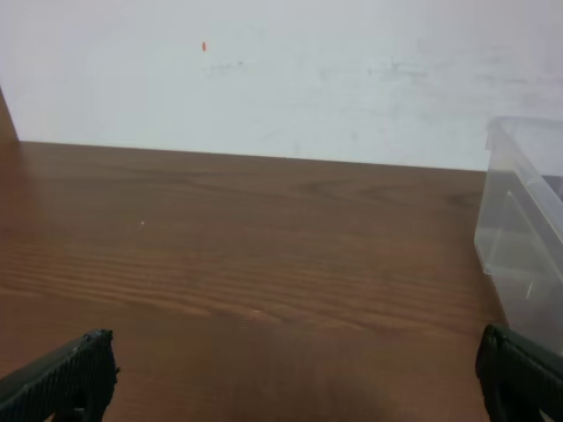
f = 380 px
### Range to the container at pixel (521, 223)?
about 28.0 cm

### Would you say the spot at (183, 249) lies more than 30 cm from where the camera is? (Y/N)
Y

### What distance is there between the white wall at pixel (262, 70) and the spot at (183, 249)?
about 29.8 cm

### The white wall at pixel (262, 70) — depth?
about 55.9 cm

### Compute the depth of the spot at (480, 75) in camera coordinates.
about 53.0 cm

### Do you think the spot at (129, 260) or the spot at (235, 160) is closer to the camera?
the spot at (129, 260)

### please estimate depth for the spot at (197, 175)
about 56.6 cm

